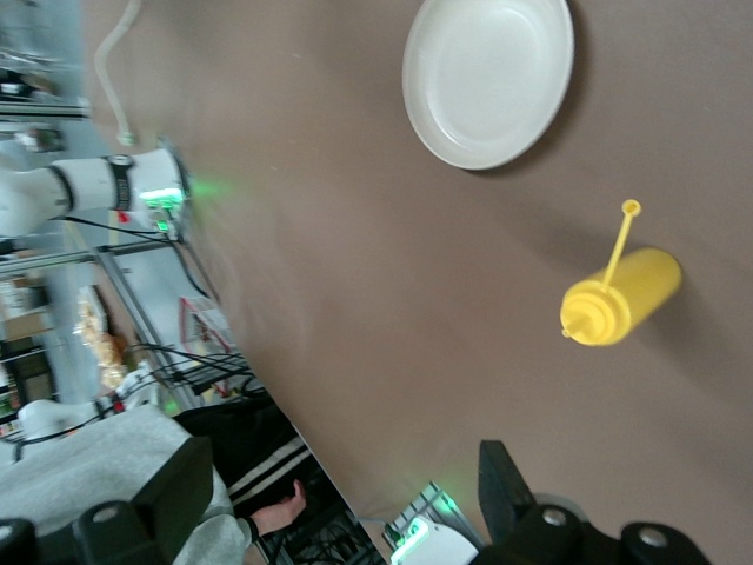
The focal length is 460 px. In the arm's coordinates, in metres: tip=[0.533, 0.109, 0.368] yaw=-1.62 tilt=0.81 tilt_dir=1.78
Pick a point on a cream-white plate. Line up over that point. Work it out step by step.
Cream-white plate: at (488, 77)
Spot straight below the gripper: (587, 301)
Error right in the image ≈ -0.179 m
Error up in the image ≈ 0.172 m
Image right, in the arm's axes = (cos(yaw), sin(yaw)) = (cos(-1.62), sin(-1.62)) = (-0.049, -0.999)
Image up, in the arm's axes = (-sin(yaw), cos(yaw)) = (0.999, -0.049)
Move = error right * image right + error up * image up = -0.179 * (-0.049, -0.999) + 0.172 * (0.999, -0.049) = (0.181, 0.170) m
Target = tip + move = (0.533, 0.109) + (0.181, 0.170) = (0.714, 0.279) m
Distance to move = sqrt(0.181^2 + 0.170^2) = 0.248 m
Lined up already (within 0.02 m)? 0.248 >= 0.02, so no
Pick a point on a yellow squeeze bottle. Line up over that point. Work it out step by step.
Yellow squeeze bottle: at (620, 298)
Spot straight below the gripper: (587, 301)
Error right in the image ≈ 0.016 m
Error up in the image ≈ 0.003 m
Image right, in the arm's axes = (cos(yaw), sin(yaw)) = (cos(-1.62), sin(-1.62)) = (-0.049, -0.999)
Image up, in the arm's axes = (-sin(yaw), cos(yaw)) = (0.999, -0.049)
Move = error right * image right + error up * image up = 0.016 * (-0.049, -0.999) + 0.003 * (0.999, -0.049) = (0.002, -0.016) m
Target = tip + move = (0.533, 0.109) + (0.002, -0.016) = (0.535, 0.093) m
Distance to move = sqrt(0.002^2 + (-0.016)^2) = 0.016 m
Lined up already (within 0.02 m)? 0.016 < 0.02, so yes
